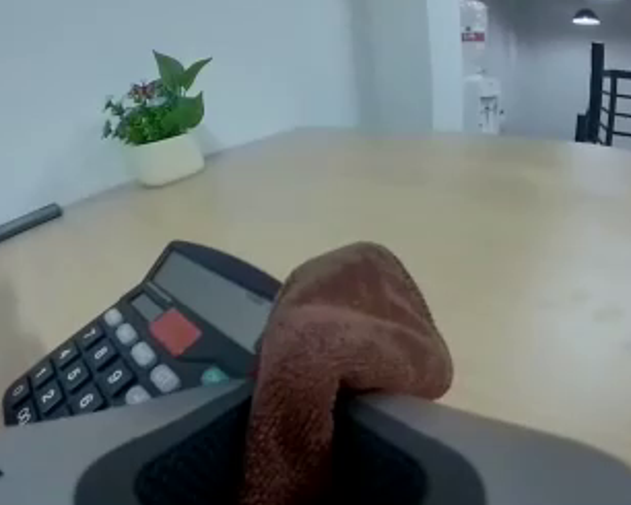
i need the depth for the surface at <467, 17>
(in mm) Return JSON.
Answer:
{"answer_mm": 1386}
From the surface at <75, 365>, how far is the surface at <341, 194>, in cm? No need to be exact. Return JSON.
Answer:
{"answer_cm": 31}
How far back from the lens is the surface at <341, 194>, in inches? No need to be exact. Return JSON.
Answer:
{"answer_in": 15}
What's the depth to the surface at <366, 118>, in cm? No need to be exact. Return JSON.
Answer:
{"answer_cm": 122}
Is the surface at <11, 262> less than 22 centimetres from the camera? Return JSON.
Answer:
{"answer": false}
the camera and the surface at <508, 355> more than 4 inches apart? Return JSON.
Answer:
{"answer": true}
